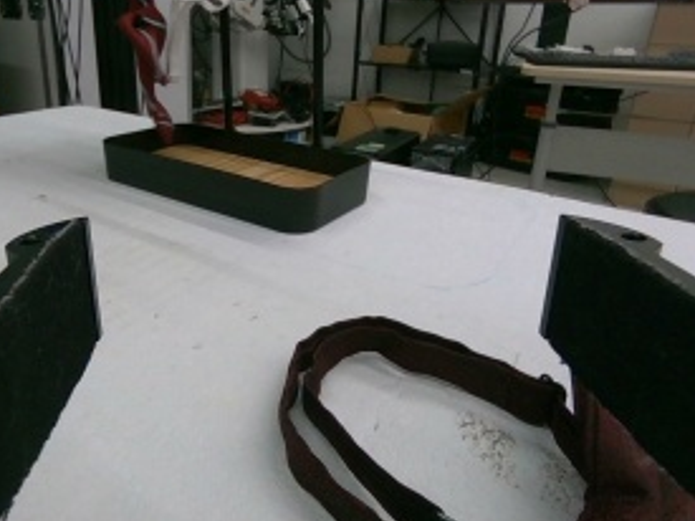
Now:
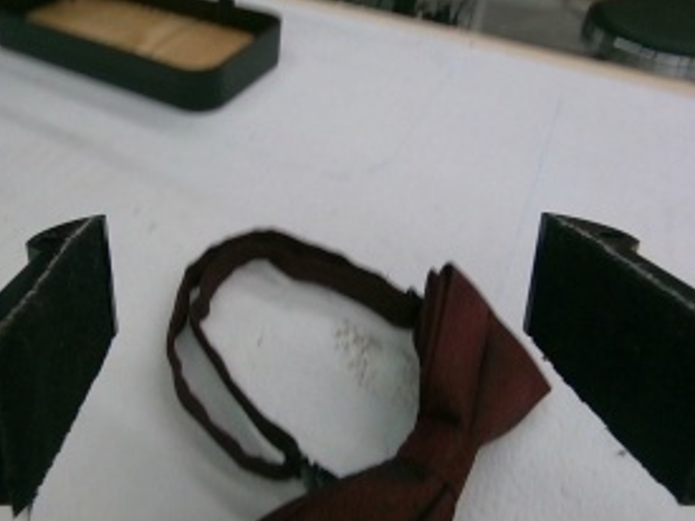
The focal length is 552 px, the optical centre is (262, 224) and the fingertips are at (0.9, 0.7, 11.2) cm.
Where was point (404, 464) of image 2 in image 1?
out of view
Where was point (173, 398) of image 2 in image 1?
[286, 472]
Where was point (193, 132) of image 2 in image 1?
[289, 247]
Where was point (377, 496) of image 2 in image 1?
out of view
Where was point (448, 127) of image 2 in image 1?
[544, 255]
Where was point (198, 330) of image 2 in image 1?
[312, 402]
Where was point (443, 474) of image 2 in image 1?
out of view
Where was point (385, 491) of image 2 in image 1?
out of view
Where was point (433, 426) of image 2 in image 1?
[612, 499]
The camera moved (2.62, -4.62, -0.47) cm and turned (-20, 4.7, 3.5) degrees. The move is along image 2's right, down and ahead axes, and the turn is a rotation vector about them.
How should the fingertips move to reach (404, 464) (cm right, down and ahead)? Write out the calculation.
Match in image 1: out of view, so can't triangulate
Depth by eye ≈ 15.3 cm
Right of the camera = (x - centre x) × depth / focal length = (404 - 262) × 15.3 / 552 = 3.9 cm
Down from the camera = (y - centre y) × depth / focal length = (464 - 224) × 15.3 / 552 = 6.7 cm
Offset = (right, down, depth) - fingertips = (3.9, 6.7, 15.3) - (0.9, 0.7, 11.2) = (3.0, 6.0, 4.1) cm
If I closed now, would that point be between the fingertips? no
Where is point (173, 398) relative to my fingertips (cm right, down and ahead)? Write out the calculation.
Match in image 1: (286, 472)
Lens distortion: small
With the camera's turn undone = (286, 472) rotated by (20, -4.7, -3.5) degrees = (248, 264)
Shift in y = 264 - 398 = -134 px
Pixels from centre = 264 - 224 = 40 px
Depth = (focal length × move down - pixels from centre × move ahead) / shift = (552 × (-4.62) - 40 × (-0.47)) / (-134) = (-2550.24 - (-18.8)) / (-134) = -2531.44 / (-134) = 18.9 cm
Right of the camera = (x - centre x) × depth / focal length = (173 - 262) × 18.9 / 552 = -3.0 cm
Down from the camera = (y - centre y) × depth / focal length = (398 - 224) × 18.9 / 552 = 6.0 cm
Offset = (right, down, depth) - fingertips = (-3.0, 6.0, 18.9) - (0.9, 0.7, 11.2) = (-3.9, 5.3, 7.7) cm
If I closed now, would that point be between the fingertips? no
